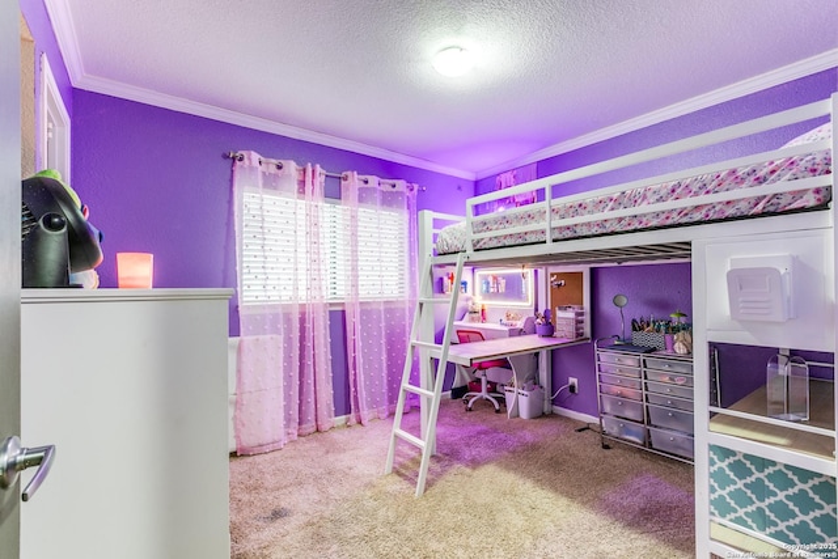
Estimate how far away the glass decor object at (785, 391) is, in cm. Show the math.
Opposite edges: (787, 354), (787, 421)
Actual size ≈ 33.6 cm
Size in the image = 421 - 354 = 67 px
Focal length ≈ 370 px
Distance = focal length * actual size / size in the image = 370 * 33.6 / 67 = 185.6 cm
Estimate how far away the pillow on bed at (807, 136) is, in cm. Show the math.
Opposite edges: (782, 147), (831, 137)
Actual size ≈ 17.6 cm
Size in the image = sqrt((831 - 782)^2 + (147 - 137)^2) = 50 px
Distance = focal length * actual size / size in the image = 370 * 17.6 / 50 = 130.2 cm
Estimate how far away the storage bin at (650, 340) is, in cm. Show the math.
Opposite edges: (630, 335), (665, 342)
Actual size ≈ 27.4 cm
Size in the image = sqrt((665 - 630)^2 + (342 - 335)^2) = 36 px
Distance = focal length * actual size / size in the image = 370 * 27.4 / 36 = 281.6 cm
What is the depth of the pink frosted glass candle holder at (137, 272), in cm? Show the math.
Opposite edges: (116, 270), (153, 270)
Actual size ≈ 17.7 cm
Size in the image = 153 - 116 = 37 px
Distance = focal length * actual size / size in the image = 370 * 17.7 / 37 = 177.0 cm
